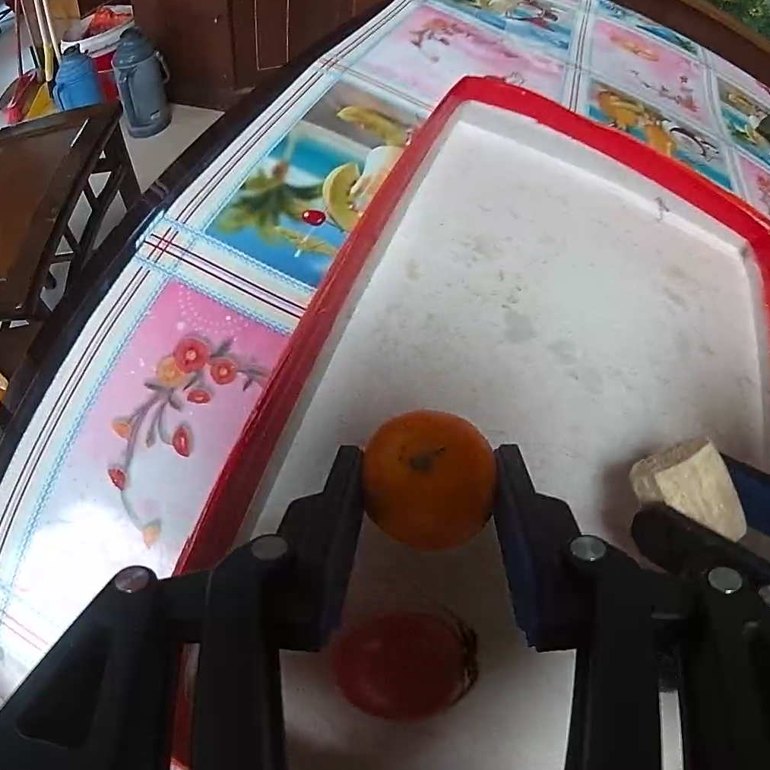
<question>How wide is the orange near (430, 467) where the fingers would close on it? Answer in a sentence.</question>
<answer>Width-wise, the orange near (430, 467) comes in at 3.0 centimetres.</answer>
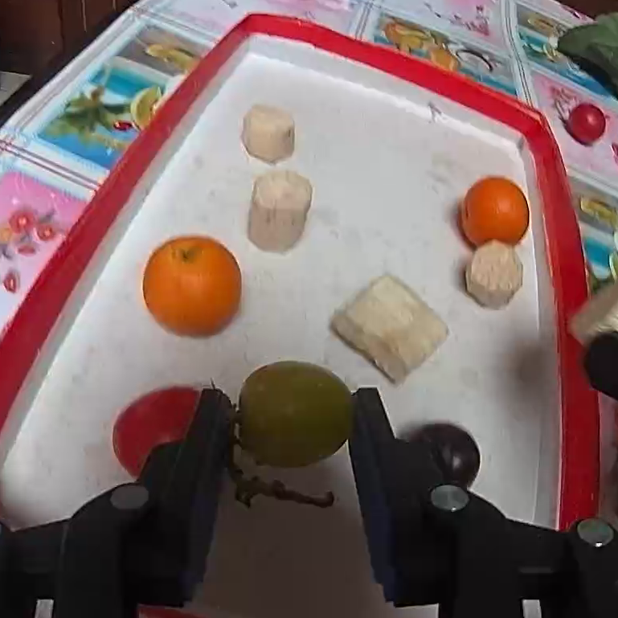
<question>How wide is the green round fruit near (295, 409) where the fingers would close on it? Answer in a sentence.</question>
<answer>Width-wise, the green round fruit near (295, 409) comes in at 2.5 centimetres.</answer>
